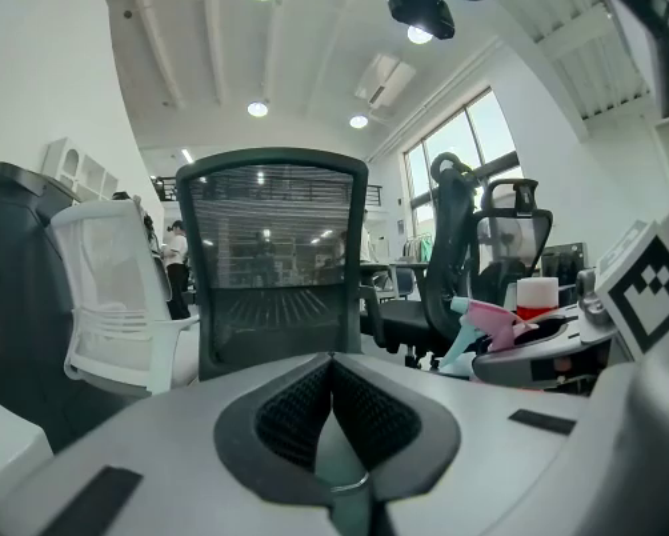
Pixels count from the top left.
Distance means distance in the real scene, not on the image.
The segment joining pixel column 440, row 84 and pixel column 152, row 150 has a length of 24 feet.
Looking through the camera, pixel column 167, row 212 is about 14 feet away.
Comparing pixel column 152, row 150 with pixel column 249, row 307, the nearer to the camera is pixel column 249, row 307.
